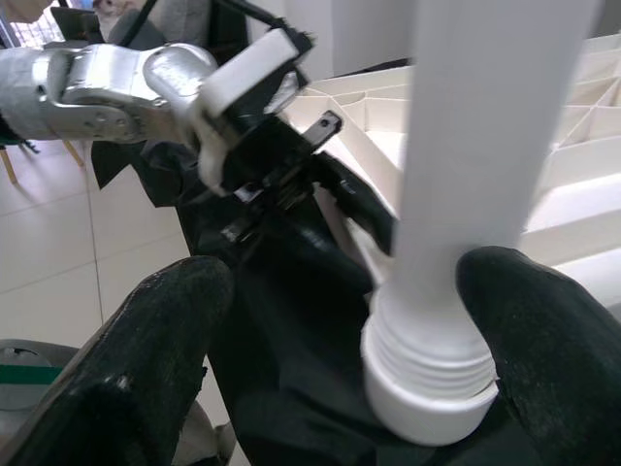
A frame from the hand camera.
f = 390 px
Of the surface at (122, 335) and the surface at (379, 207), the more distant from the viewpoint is the surface at (379, 207).
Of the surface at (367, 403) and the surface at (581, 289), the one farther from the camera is the surface at (367, 403).
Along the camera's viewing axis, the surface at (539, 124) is 91 millimetres out.
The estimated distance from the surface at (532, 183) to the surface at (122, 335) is 99 millimetres.
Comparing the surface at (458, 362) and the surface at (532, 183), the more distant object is the surface at (458, 362).
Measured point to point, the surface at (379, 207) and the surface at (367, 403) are 94 millimetres apart.
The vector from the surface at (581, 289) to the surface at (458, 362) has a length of 70 millimetres.
